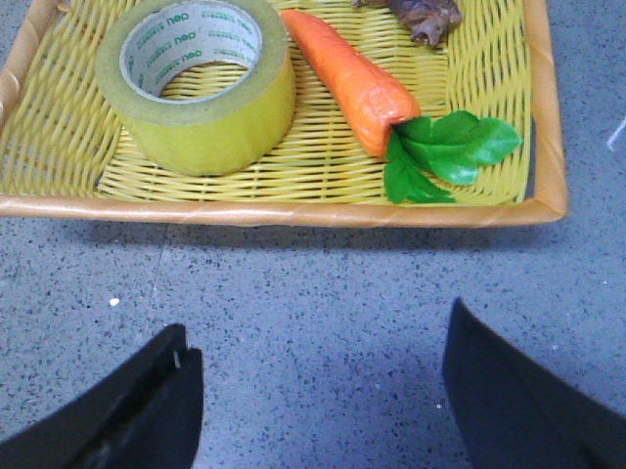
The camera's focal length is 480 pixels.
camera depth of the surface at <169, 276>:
279 millimeters
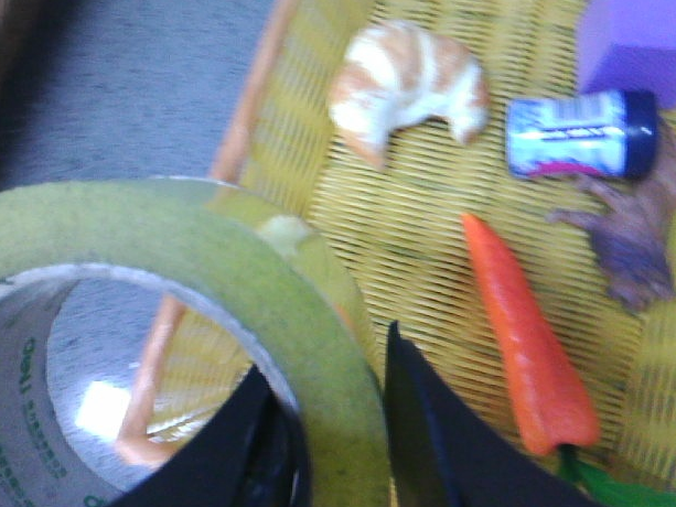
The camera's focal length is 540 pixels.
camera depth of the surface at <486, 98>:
340 millimeters
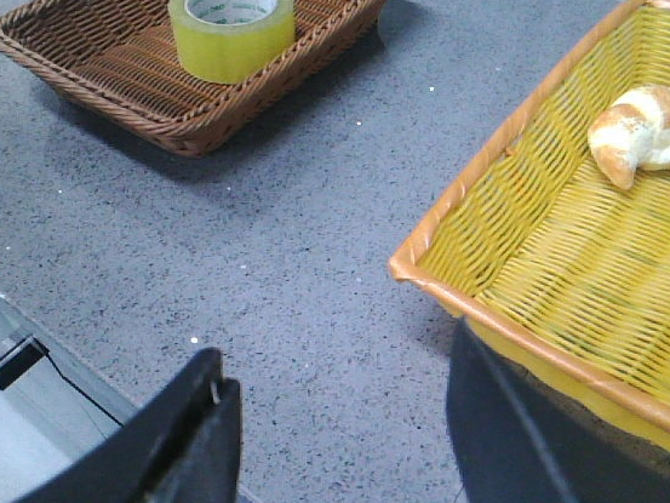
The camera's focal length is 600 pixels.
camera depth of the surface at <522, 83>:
547 millimeters
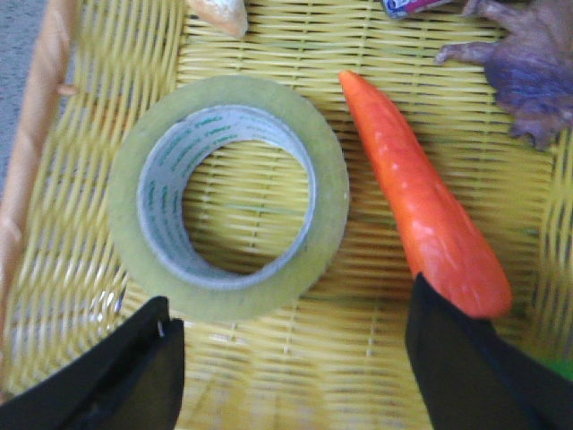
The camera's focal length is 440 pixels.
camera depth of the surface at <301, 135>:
197 millimeters
